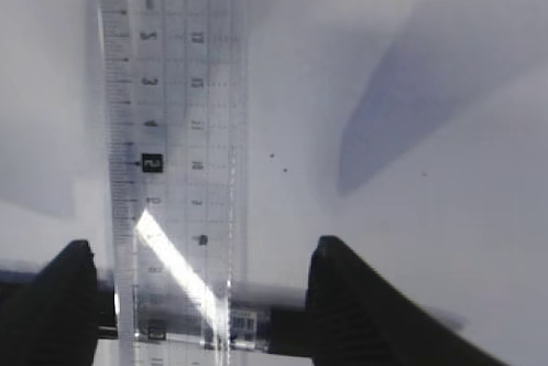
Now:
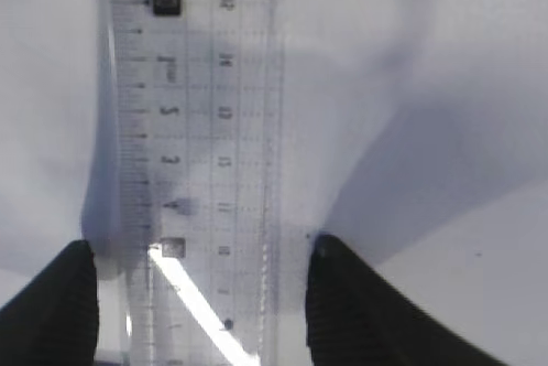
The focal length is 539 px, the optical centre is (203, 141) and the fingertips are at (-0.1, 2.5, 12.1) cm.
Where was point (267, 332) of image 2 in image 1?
[238, 245]
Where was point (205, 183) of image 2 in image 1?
[180, 103]
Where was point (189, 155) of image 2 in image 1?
[166, 78]
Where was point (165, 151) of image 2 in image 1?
[145, 74]
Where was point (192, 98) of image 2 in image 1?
[168, 24]
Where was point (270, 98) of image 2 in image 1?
[235, 25]
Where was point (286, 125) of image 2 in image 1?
[250, 50]
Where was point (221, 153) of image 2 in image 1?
[194, 75]
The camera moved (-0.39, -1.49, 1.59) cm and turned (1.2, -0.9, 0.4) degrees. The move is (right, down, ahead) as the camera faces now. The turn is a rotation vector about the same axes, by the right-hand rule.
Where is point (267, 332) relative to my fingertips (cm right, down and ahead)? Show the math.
In image 1: (238, 245)
Lens distortion: small
Without the rotation = (238, 245) rotated by (-1.2, 0.9, -0.4) degrees = (247, 257)
Disparity in y = 257 - 332 = -75 px
Pixels from centre = 257 - 141 = 116 px
Depth = (focal length * move down - pixels from centre * move ahead) / disparity = (539 * (-1.49) - 116 * 1.59) / (-75) = (-803.11 - 184.44) / (-75) = -987.55 / (-75) = 13.2 cm
Right of the camera = (x - centre x) * depth / focal length = (267 - 203) * 13.2 / 539 = 1.6 cm
Down from the camera = (y - centre y) * depth / focal length = (332 - 141) * 13.2 / 539 = 4.7 cm
Offset = (right, down, depth) - fingertips = (1.6, 4.7, 13.2) - (-0.1, 2.5, 12.1) = (1.7, 2.2, 1.1) cm
Between the fingers? no
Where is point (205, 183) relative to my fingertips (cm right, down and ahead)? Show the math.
In image 1: (180, 103)
Lens distortion: small
Without the rotation = (180, 103) rotated by (-1.2, 0.9, -0.4) degrees = (188, 114)
Disparity in y = 114 - 183 = -69 px
Pixels from centre = 114 - 141 = -27 px
Depth = (focal length * move down - pixels from centre * move ahead) / disparity = (539 * (-1.49) - (-27) * 1.59) / (-69) = (-803.11 - (-42.93)) / (-69) = -760.18 / (-69) = 11.0 cm
Right of the camera = (x - centre x) * depth / focal length = (205 - 203) * 11.0 / 539 = 0.0 cm
Down from the camera = (y - centre y) * depth / focal length = (183 - 141) * 11.0 / 539 = 0.9 cm
Offset = (right, down, depth) - fingertips = (0.0, 0.9, 11.0) - (-0.1, 2.5, 12.1) = (0.1, -1.6, -1.1) cm
Between the fingers? no
